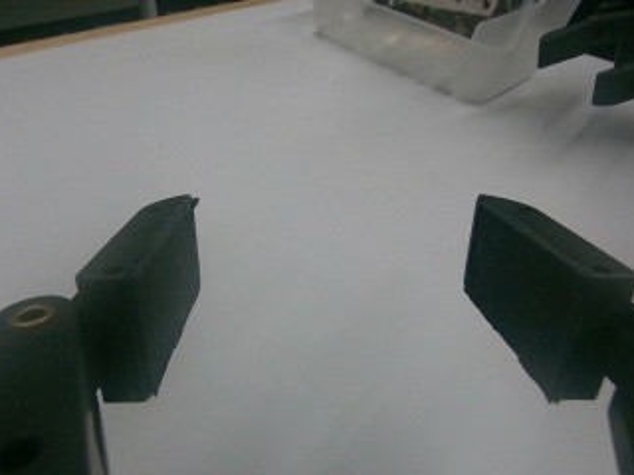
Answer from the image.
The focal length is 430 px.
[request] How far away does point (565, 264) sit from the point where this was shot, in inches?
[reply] It's roughly 3 in from the lens.
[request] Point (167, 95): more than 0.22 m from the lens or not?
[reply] Yes.
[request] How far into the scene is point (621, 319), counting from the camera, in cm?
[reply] The camera is 7 cm from point (621, 319).
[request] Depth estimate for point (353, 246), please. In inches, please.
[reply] Roughly 9 in from the viewpoint.
